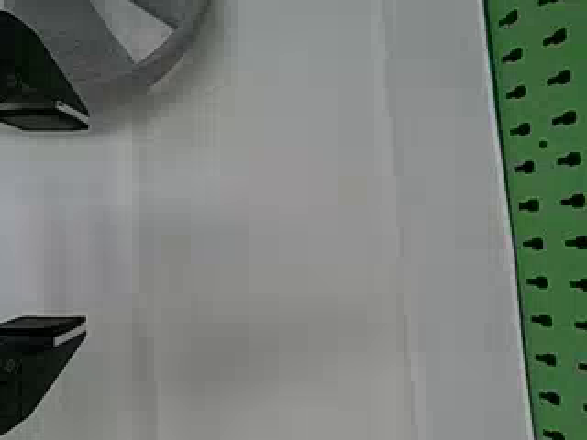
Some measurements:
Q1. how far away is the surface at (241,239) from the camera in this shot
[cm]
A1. 34.6 cm, roughly.

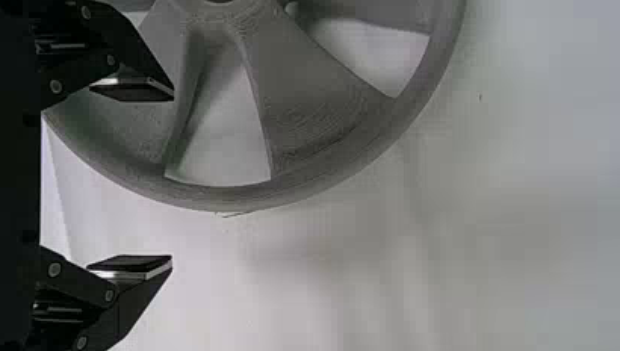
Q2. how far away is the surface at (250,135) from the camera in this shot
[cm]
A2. 23.5 cm, roughly.

